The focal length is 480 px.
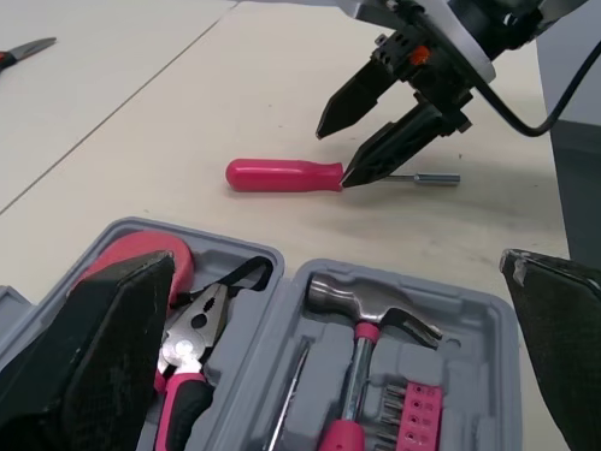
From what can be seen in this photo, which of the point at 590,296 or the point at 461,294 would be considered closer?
the point at 590,296

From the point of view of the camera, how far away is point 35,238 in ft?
1.04

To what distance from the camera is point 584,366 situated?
0.242 ft

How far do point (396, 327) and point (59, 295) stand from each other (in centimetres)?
18.2

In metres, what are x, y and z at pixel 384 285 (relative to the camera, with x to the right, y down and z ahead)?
(0.046, 0.033, 0.261)

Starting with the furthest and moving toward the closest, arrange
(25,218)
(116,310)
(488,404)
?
1. (25,218)
2. (488,404)
3. (116,310)

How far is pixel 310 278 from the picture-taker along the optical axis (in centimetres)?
26.7

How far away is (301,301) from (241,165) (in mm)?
124

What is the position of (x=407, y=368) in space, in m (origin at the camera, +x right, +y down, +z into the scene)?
(0.051, 0.067, 0.224)

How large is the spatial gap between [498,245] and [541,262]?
0.746 ft

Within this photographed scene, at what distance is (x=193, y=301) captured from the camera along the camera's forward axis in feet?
0.86

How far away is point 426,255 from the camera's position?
297mm

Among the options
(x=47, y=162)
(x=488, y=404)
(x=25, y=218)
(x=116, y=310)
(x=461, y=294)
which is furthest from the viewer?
(x=47, y=162)

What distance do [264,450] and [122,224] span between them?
166 millimetres

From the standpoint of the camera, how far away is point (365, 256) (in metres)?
0.30

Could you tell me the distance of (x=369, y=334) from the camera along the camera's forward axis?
9.43 inches

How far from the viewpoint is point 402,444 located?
0.658 ft

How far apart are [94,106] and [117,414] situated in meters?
0.44

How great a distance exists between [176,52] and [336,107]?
0.919 feet

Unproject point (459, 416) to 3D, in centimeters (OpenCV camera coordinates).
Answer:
(7.0, 8.4, 21.0)

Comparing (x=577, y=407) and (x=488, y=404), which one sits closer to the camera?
(x=577, y=407)

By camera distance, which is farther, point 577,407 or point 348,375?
point 348,375

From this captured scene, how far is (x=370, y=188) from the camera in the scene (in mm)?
343
